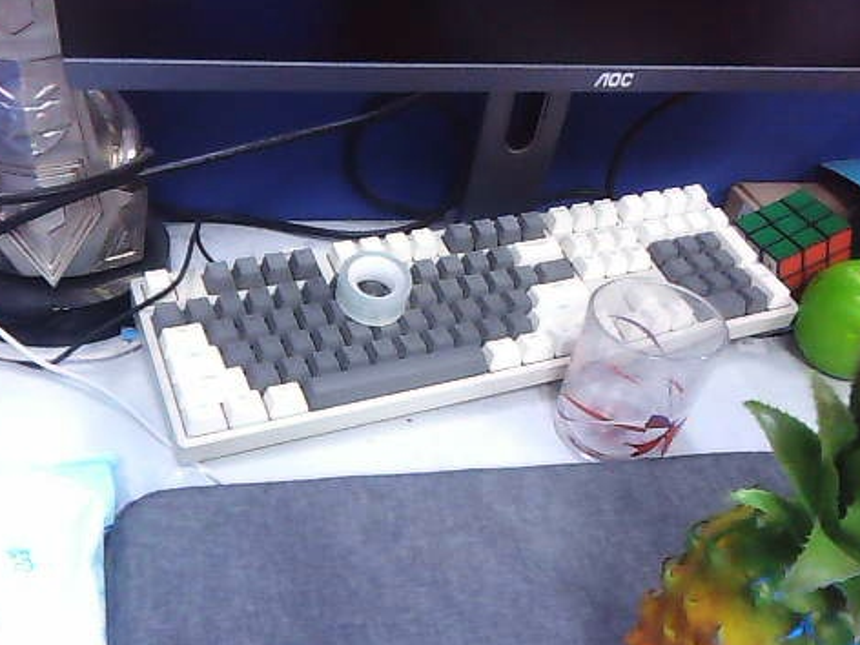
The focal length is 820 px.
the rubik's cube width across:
6.2 centimeters
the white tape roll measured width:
4.6 centimeters
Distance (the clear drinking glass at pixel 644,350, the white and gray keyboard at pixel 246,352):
22.4 centimeters
